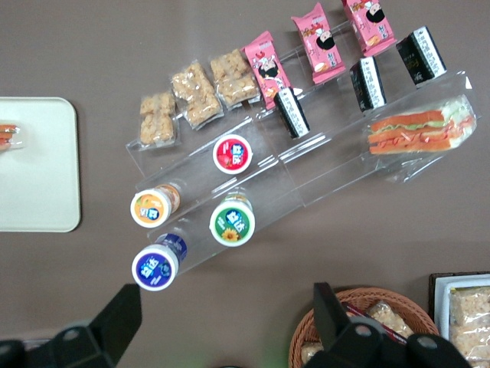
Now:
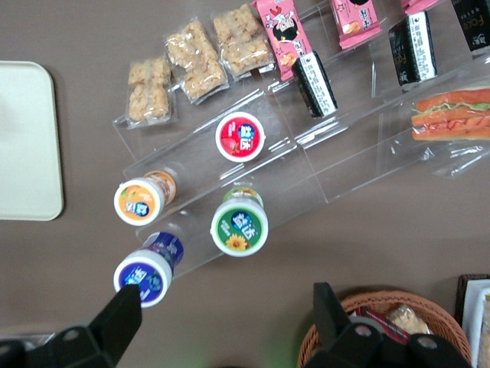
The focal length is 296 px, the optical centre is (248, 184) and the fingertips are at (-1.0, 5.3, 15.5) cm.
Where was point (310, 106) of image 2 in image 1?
[288, 129]
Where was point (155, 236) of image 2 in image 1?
[163, 236]
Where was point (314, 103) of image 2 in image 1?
[291, 126]
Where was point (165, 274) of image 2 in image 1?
[174, 263]
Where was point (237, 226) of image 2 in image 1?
[230, 222]
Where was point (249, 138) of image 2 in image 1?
[239, 154]
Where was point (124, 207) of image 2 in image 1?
[138, 212]
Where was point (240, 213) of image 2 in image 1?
[232, 211]
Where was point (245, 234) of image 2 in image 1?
[236, 228]
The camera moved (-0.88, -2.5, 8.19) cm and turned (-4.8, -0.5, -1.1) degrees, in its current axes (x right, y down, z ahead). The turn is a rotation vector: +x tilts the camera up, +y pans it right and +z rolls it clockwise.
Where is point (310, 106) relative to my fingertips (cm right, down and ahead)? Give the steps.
Same point in image 1: (288, 129)
Lens distortion: small
With the camera's turn undone = (288, 129) rotated by (4.8, 0.5, 1.1) degrees = (293, 104)
Shift in x = 293 - 310 = -17 px
Pixels from centre = 293 - 248 = 45 px
Depth = (focal length × move right - pixels from centre × move ahead) / shift = (296 × (-0.88) - 45 × 8.19) / (-17) = (-260.48 - 368.55) / (-17) = -629.03 / (-17) = 37.0 cm
Right of the camera = (x - centre x) × depth / focal length = (310 - 248) × 37.0 / 296 = 7.8 cm
Down from the camera = (y - centre y) × depth / focal length = (106 - 184) × 37.0 / 296 = -9.8 cm
From the fingertips = (right, down, depth) - fingertips = (7.8, -9.8, 37.0) - (-1.0, 5.3, 15.5) = (8.8, -15.1, 21.5) cm
Between the fingers? no
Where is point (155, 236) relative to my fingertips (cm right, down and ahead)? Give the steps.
Same point in image 1: (163, 236)
Lens distortion: small
With the camera's turn undone = (163, 236) rotated by (4.8, 0.5, 1.1) degrees = (166, 209)
Shift in y = 209 - 236 = -27 px
Pixels from centre = 209 - 184 = 25 px
Depth = (focal length × move down - pixels from centre × move ahead) / shift = (296 × (-2.5) - 25 × 8.19) / (-27) = (-740 - 204.75) / (-27) = -944.75 / (-27) = 35.0 cm
Right of the camera = (x - centre x) × depth / focal length = (155 - 248) × 35.0 / 296 = -11.0 cm
Down from the camera = (y - centre y) × depth / focal length = (236 - 184) × 35.0 / 296 = 6.1 cm
From the fingertips = (right, down, depth) - fingertips = (-11.0, 6.1, 35.0) - (-1.0, 5.3, 15.5) = (-10.0, 0.8, 19.5) cm
Between the fingers? no
